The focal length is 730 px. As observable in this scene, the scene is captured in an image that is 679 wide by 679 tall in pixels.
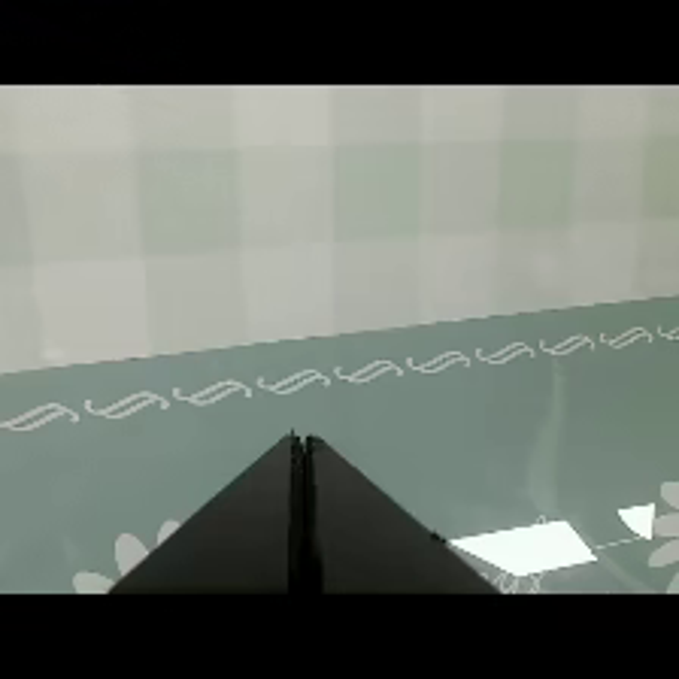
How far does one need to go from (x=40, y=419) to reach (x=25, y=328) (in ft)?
0.117

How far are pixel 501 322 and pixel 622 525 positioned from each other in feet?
0.466

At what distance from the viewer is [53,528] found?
28.7 centimetres

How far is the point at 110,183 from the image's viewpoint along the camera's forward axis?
0.268m

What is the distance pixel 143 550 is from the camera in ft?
0.993

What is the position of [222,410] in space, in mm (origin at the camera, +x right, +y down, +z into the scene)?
(-39, 25, 302)

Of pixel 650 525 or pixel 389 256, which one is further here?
pixel 650 525

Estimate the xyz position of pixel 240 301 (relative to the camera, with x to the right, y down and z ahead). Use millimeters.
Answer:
(-30, -20, 294)

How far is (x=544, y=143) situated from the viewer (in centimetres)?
32.1

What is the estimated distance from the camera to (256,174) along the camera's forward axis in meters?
0.284

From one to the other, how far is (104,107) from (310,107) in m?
0.078

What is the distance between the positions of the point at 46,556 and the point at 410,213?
0.668 ft

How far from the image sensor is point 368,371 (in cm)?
32.0

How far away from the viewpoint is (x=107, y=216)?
0.270m

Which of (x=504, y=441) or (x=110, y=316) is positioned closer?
(x=110, y=316)

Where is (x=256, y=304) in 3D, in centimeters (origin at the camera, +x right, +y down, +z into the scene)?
(-2.5, -1.9, 29.6)

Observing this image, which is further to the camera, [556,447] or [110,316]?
[556,447]

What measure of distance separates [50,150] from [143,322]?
0.071m

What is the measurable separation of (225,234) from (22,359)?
90mm

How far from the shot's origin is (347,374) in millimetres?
317

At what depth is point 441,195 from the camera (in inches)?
12.26
